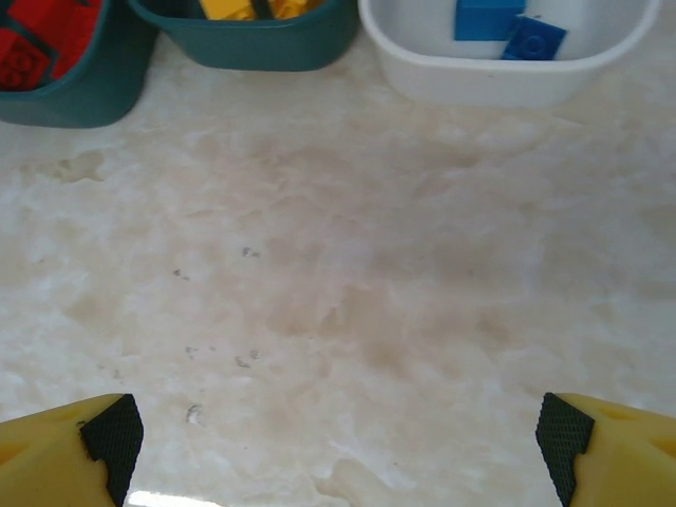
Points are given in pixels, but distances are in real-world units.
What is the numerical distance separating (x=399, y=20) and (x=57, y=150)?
11.47 inches

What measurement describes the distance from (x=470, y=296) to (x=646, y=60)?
8.04 inches

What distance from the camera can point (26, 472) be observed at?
0.201 ft

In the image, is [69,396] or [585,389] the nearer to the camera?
[585,389]

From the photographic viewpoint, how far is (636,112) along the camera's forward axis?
27.5 centimetres

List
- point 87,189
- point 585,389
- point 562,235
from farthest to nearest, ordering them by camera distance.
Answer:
point 87,189 → point 562,235 → point 585,389

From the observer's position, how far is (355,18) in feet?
0.949

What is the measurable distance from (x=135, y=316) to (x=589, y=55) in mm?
360

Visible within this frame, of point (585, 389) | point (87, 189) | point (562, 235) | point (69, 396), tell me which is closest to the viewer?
point (585, 389)

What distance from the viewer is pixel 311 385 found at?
0.880 feet

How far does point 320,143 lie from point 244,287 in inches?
4.63

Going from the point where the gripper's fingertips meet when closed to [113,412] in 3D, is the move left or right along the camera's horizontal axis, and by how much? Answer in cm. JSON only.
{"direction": "left", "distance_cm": 4.6}

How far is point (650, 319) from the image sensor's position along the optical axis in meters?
0.248

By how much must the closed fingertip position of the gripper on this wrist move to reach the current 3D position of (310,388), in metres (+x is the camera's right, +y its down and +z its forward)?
(-0.019, 0.049, 0.175)

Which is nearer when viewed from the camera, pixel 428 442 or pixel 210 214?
pixel 428 442

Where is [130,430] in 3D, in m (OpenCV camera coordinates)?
(-0.045, 0.037, 0.089)

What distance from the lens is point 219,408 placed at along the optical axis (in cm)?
27.4

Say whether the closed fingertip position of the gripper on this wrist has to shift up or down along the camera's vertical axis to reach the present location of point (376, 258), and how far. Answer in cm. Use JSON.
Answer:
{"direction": "up", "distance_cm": 3.5}

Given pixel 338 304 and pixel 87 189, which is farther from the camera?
pixel 87 189

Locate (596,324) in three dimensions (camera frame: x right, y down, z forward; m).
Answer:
(0.158, 0.041, 0.251)

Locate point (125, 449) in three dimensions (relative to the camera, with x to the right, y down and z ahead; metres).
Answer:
(-0.045, 0.041, 0.087)

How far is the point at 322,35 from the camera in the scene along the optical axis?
10.69 inches

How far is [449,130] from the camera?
0.954ft

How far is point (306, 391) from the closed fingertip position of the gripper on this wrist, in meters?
0.183

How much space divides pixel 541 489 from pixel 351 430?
11.4cm

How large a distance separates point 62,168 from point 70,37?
10.3 cm

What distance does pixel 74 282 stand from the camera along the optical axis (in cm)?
30.9
